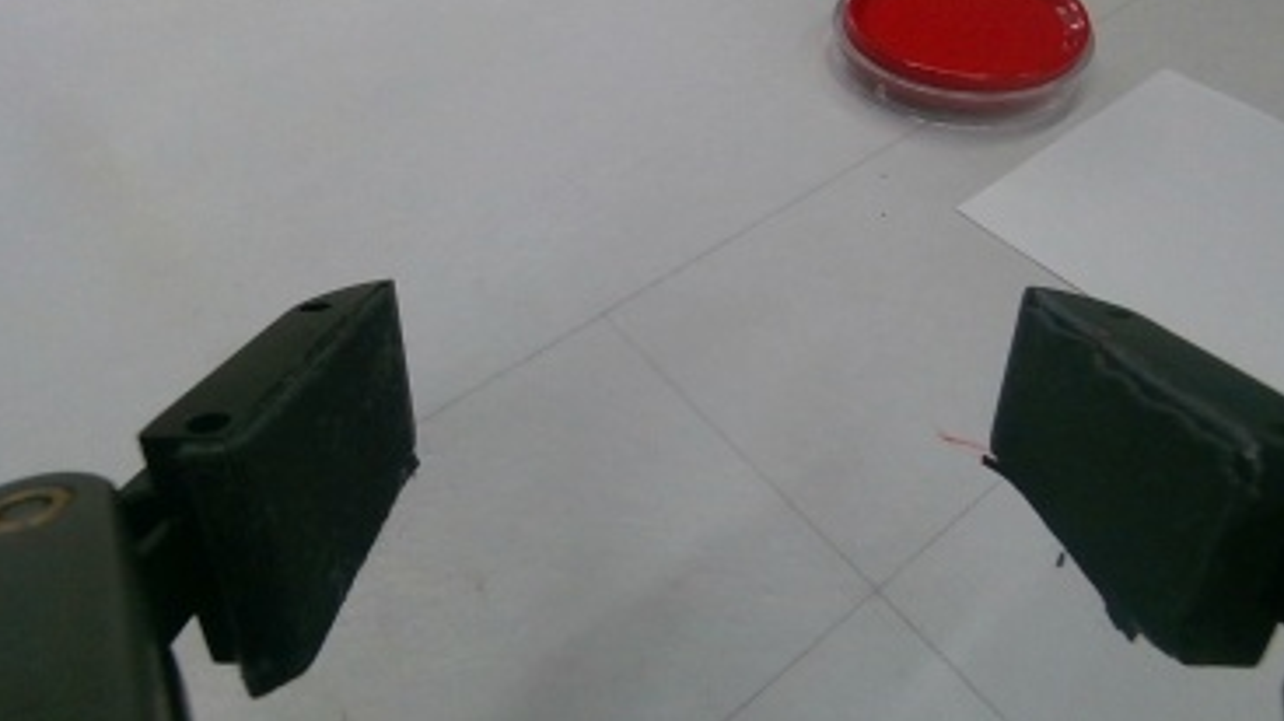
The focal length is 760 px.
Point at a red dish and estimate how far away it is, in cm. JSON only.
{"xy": [967, 36], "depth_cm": 23.7}
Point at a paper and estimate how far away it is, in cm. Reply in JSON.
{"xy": [1219, 225], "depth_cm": 20.3}
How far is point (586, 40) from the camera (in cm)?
26.4
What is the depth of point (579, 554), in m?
0.154
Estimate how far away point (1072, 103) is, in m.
0.236
